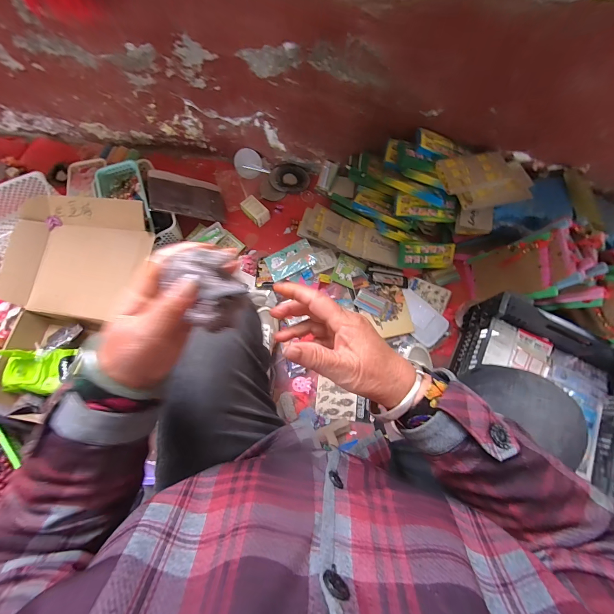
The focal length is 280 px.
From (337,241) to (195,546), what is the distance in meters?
0.739

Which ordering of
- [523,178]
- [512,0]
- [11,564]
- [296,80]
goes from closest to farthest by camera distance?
[11,564] → [512,0] → [296,80] → [523,178]

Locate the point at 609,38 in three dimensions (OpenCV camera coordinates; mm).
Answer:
(583, -516, 542)

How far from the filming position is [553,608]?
0.163m

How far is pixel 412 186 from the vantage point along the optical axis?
0.782 metres

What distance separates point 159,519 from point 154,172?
915 millimetres

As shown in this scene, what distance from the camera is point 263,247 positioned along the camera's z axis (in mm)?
915

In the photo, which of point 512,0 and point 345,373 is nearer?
point 345,373

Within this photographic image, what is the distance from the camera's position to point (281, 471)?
268 mm

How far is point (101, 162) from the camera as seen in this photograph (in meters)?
0.969

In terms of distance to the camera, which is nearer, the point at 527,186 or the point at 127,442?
the point at 127,442

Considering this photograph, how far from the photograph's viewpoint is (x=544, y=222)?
77.7cm

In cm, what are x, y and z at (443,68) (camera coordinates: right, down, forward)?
(30.5, -53.3, 63.0)

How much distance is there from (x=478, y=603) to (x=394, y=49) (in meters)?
0.855

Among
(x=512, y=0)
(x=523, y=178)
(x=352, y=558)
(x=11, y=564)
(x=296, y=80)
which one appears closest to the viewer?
(x=352, y=558)

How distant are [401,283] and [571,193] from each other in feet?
1.754

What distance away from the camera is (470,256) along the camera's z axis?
0.895 metres

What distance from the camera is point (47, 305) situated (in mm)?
822

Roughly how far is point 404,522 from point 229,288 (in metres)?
0.232

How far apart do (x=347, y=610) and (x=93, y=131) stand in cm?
135.2

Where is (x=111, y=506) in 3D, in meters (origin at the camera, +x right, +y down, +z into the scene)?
(-0.182, 0.187, 0.263)

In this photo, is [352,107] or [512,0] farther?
[352,107]

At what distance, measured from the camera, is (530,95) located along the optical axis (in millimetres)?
641
